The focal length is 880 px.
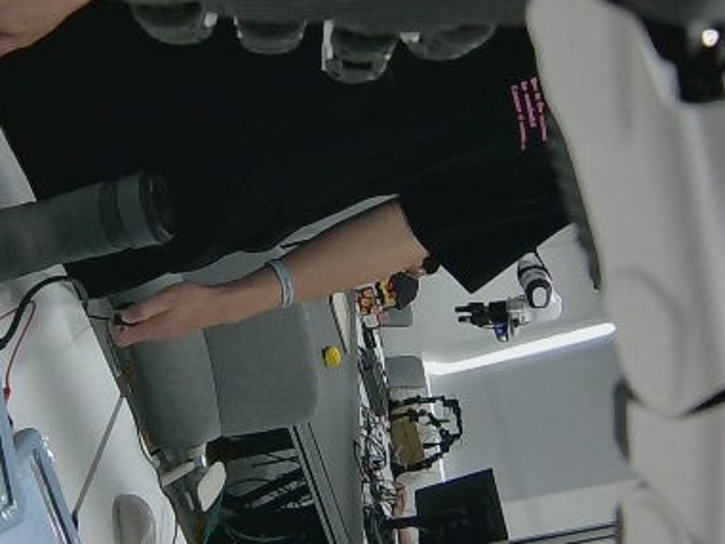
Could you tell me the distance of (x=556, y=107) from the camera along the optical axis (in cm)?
17.0

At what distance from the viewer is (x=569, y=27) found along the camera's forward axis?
0.452ft

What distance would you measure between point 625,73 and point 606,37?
0.015m

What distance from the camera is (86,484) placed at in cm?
100.3

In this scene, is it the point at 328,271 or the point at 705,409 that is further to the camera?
the point at 328,271

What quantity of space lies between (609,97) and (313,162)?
0.863 meters

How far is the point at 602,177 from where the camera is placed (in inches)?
7.21

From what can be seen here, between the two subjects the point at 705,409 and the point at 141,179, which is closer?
the point at 705,409

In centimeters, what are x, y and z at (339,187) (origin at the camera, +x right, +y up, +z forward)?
(-2.7, 10.1, 104.1)

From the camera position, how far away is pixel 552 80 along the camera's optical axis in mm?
159

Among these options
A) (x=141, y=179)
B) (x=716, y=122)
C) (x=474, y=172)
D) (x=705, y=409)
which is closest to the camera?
(x=716, y=122)

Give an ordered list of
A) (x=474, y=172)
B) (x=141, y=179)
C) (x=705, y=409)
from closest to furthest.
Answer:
(x=705, y=409)
(x=141, y=179)
(x=474, y=172)

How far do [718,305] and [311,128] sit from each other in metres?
0.827

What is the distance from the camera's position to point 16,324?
904mm

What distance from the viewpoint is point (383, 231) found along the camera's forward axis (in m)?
1.094

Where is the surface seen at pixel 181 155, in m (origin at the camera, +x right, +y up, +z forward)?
(-0.209, 0.135, 0.998)

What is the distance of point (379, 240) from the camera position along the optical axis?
109.3cm

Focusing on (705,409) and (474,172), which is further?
(474,172)

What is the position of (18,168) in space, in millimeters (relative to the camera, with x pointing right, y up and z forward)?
(-404, 122, 997)

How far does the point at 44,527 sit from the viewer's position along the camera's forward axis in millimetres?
806

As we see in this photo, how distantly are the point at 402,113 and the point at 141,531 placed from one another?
60.2 cm

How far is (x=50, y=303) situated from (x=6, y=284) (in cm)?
8.9

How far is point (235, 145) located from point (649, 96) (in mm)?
864
